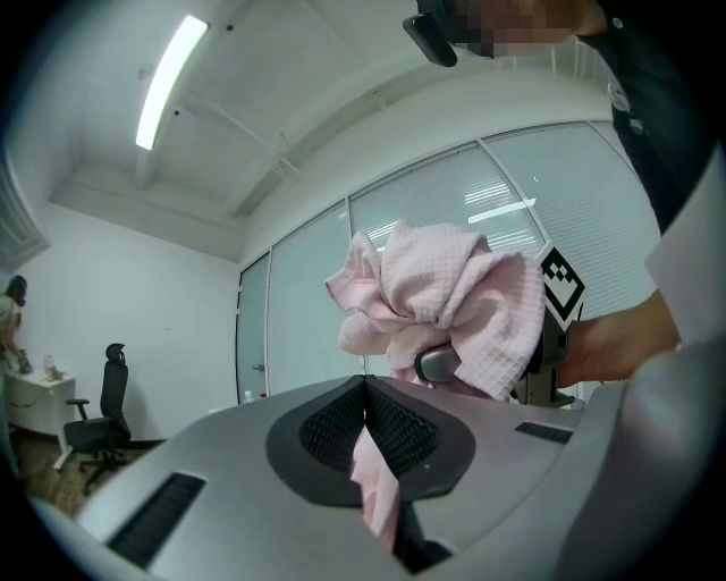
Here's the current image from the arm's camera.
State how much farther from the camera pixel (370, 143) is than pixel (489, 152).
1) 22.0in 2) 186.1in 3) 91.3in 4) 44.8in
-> 1
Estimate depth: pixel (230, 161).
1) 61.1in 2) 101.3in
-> 1
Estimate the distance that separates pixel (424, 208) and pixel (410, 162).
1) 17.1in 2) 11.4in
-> 1
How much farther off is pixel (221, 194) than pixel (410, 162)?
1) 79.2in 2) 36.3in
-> 2
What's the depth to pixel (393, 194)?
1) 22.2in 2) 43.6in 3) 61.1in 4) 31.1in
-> 2
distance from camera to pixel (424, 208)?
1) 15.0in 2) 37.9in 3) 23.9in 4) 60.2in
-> 2
